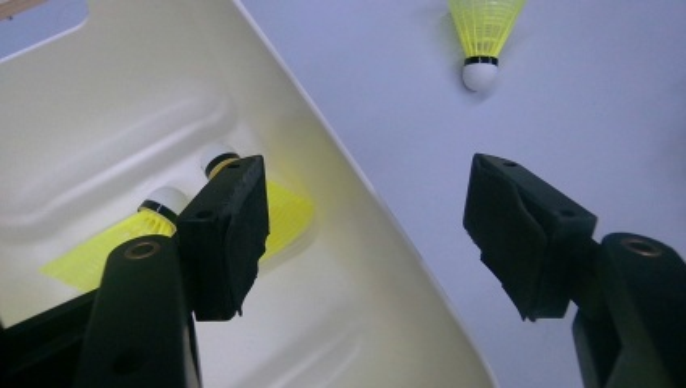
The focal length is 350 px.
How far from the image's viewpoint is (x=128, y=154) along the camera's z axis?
0.25 metres

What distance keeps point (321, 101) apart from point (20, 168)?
0.21 metres

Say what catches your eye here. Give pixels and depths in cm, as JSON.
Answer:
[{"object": "lone shuttlecock", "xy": [484, 37], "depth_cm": 27.6}]

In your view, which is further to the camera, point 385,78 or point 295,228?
point 385,78

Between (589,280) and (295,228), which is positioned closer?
(589,280)

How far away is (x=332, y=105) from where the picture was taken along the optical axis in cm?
28.1

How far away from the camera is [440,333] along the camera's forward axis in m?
0.26

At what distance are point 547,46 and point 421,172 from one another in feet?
0.59

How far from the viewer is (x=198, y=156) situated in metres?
0.26

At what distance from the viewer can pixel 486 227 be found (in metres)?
0.10

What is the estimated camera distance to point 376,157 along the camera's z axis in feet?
0.91

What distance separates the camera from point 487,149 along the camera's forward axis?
29.2 cm

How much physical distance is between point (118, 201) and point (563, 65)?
387 millimetres

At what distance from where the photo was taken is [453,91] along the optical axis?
29.9 cm

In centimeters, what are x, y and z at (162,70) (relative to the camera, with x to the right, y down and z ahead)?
(-12.7, -8.8, 24.6)

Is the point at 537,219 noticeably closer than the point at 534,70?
Yes

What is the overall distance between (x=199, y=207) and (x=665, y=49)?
458 millimetres

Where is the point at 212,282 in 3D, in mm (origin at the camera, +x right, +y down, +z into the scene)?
(-28, 19, 75)
